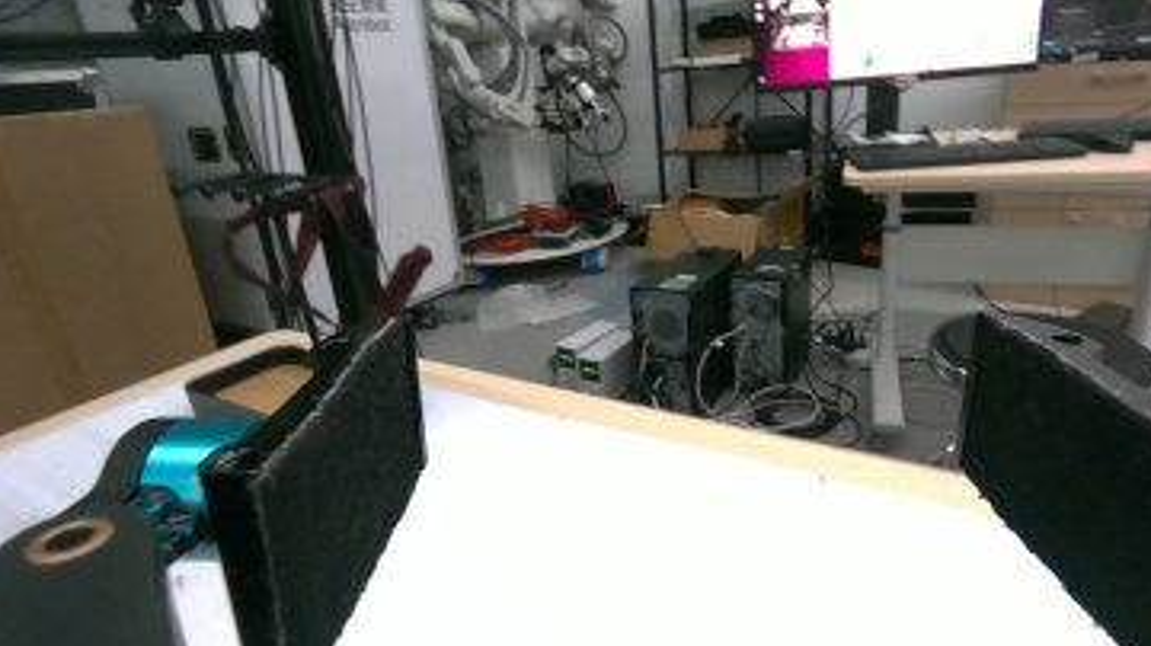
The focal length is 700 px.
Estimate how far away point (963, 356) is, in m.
1.094
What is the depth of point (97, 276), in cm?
178.4
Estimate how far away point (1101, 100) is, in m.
2.119
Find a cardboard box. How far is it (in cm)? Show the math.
Location: (733, 222)
Opposite edges: (647, 233), (803, 215)
Size in the image = √((803 − 647)² + (233 − 215)²) = 157 px
Actual size ≈ 63.4 cm
Depth = focal length × actual size / size in the image = 700 × 63.4 / 157 = 282.7 cm
